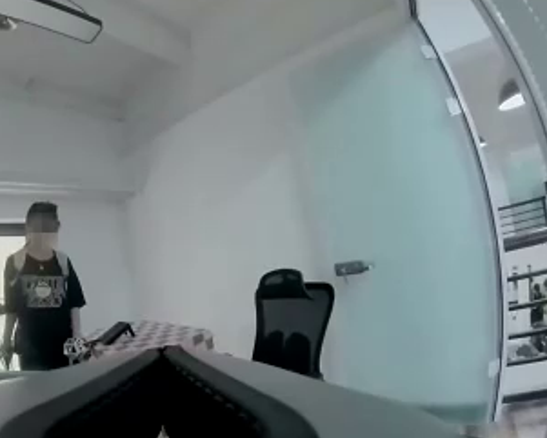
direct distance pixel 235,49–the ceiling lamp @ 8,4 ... 1.83 metres
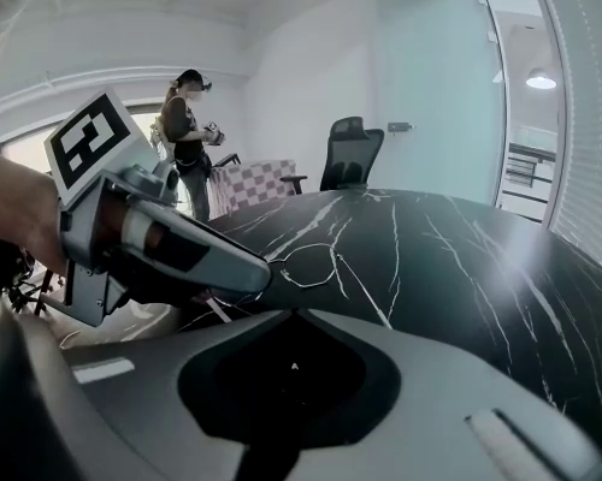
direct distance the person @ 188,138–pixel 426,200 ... 1.53 metres
